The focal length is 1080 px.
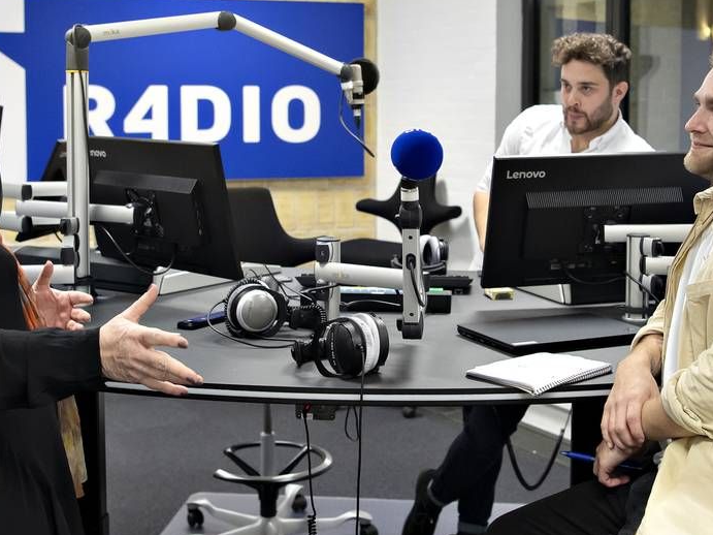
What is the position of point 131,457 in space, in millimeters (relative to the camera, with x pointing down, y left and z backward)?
(785, 932, -4489)

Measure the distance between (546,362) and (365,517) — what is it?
5.22ft

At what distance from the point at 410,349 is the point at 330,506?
5.37ft

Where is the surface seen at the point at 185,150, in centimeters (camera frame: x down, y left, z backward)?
(-29, 42, -269)

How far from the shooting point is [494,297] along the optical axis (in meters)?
2.95

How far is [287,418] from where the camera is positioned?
5.01m

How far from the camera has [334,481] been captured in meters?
4.17

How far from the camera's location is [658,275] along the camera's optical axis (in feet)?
8.48

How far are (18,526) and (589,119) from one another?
229 cm

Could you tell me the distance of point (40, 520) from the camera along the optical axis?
172 cm

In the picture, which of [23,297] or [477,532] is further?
[477,532]

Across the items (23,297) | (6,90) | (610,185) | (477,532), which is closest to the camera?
(23,297)

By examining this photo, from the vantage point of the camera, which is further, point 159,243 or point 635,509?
point 159,243

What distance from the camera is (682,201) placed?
2750 mm

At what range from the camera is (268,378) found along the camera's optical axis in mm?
2106

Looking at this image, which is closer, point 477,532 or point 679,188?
point 679,188

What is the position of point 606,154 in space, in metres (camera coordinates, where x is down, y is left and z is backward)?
(-0.27, -0.61, -2.62)

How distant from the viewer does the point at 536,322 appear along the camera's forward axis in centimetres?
259

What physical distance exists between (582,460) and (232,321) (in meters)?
0.86

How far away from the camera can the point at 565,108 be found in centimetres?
344

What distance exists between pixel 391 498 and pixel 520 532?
72.1 inches

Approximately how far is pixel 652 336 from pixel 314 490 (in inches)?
83.6

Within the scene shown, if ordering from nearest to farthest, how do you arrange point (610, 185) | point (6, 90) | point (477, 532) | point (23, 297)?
point (23, 297), point (610, 185), point (477, 532), point (6, 90)
